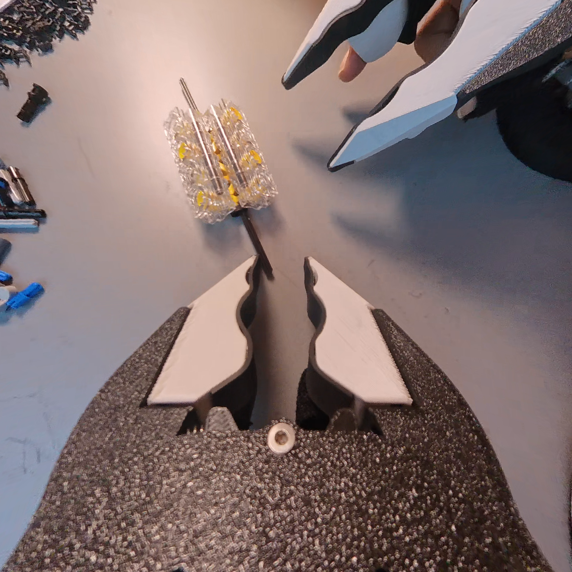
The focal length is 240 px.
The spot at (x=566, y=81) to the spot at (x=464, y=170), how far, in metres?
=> around 0.110 m
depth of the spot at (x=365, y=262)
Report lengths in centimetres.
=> around 16.7 cm
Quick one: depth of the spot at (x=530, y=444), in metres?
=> around 0.156 m
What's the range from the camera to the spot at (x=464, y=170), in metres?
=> around 0.194 m
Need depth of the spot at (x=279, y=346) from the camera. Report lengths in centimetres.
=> around 14.7 cm
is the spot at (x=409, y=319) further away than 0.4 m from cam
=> no
